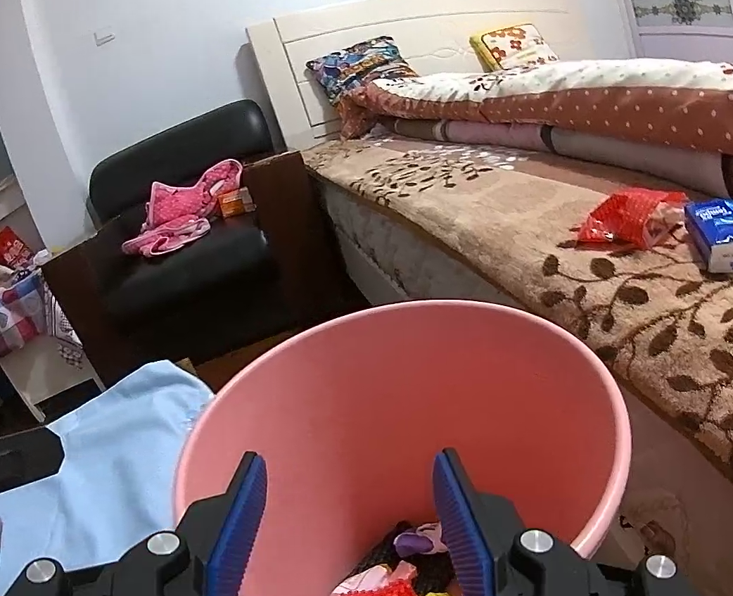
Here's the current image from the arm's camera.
[request] Work out how much farther the spot at pixel (507, 122) lies from the camera than the spot at pixel (363, 496) does. A rough figure will do. Reply in plain English.
[reply] Depth difference is 16 inches.
[request] Determine whether the pink bin at (427, 382) or the spot at pixel (255, 92) is closer to the camera. Reply in plain English.
[reply] The pink bin at (427, 382).
[request] Say how much deeper the spot at pixel (337, 61) sits than the spot at pixel (412, 243). A rough figure will do. Reply in plain English.
[reply] Around 36 inches, I think.
[request] Of the spot at pixel (189, 447) and the spot at pixel (601, 249), which lies nearer to the camera? Reply in plain English.
[reply] Going with the spot at pixel (189, 447).
